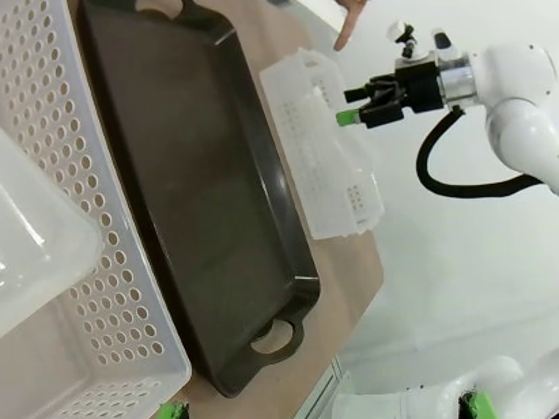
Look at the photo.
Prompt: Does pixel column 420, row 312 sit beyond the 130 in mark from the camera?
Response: no

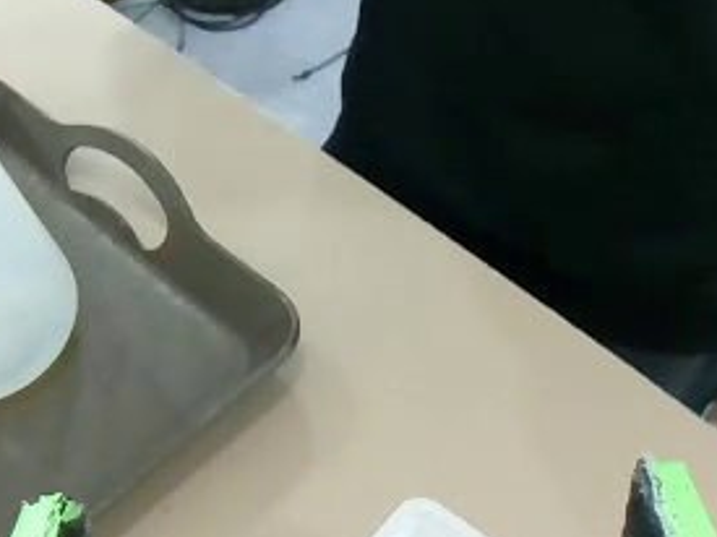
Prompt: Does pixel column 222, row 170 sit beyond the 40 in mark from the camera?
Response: no

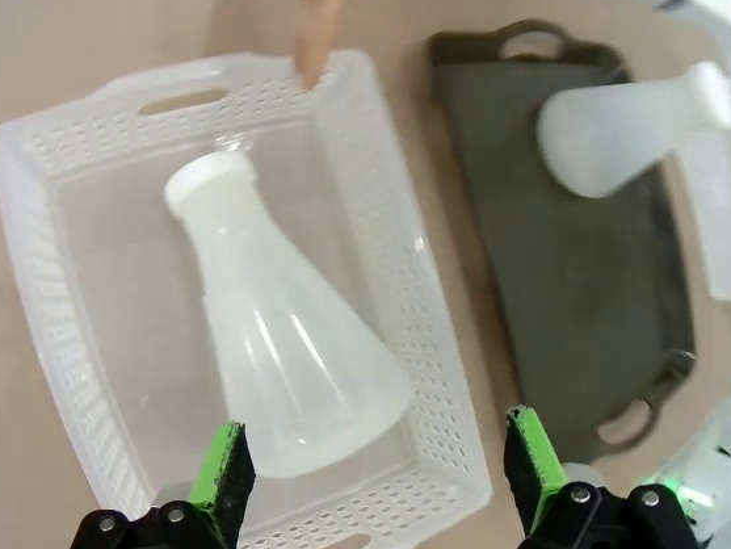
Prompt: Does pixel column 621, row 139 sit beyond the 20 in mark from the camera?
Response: no

